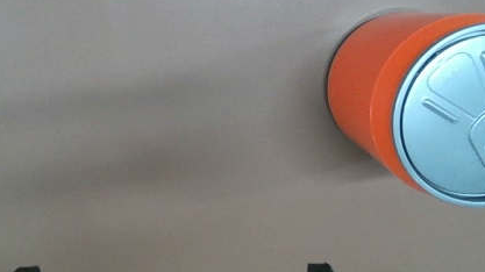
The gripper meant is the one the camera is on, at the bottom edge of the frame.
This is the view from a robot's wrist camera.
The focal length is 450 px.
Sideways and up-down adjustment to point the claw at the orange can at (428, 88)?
Right 0.205 meters and up 0.050 meters.

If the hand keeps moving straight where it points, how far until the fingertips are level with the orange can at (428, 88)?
0.227 meters.

